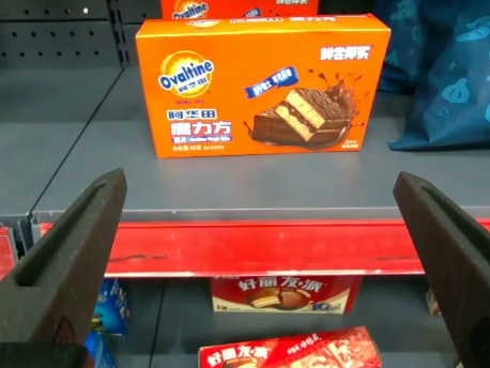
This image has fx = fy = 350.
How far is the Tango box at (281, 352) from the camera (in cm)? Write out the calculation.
Real span ≈ 24.6 cm
Edge pixels: (199, 352), (378, 352)
Span in the image = 378 - 199 = 179 px
Depth = focal length · real span / span in the image = 350 · 24.6 / 179 = 48.1 cm
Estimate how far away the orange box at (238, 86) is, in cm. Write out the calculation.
Real span ≈ 17.7 cm
Edge pixels: (145, 89), (376, 83)
Span in the image = √((376 - 145)² + (89 - 83)²) = 231 px
Depth = focal length · real span / span in the image = 350 · 17.7 / 231 = 26.8 cm
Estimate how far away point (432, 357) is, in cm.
58.6
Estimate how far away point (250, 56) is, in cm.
25.4
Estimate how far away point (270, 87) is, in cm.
26.8
